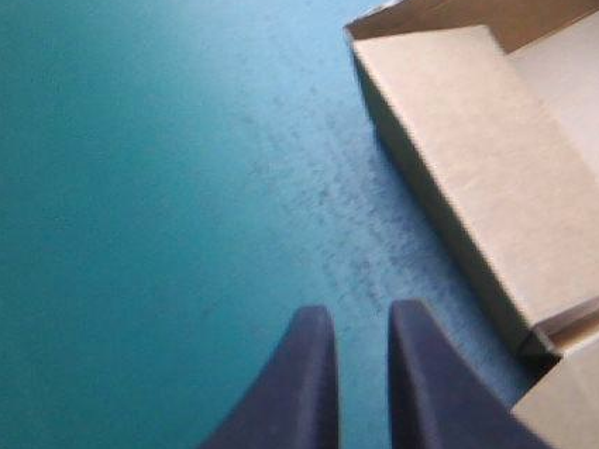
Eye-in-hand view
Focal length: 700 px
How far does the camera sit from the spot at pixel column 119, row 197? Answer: 19.6 inches
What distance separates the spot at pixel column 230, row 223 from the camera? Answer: 18.6 inches
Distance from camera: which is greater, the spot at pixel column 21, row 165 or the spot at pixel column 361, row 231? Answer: The spot at pixel column 21, row 165
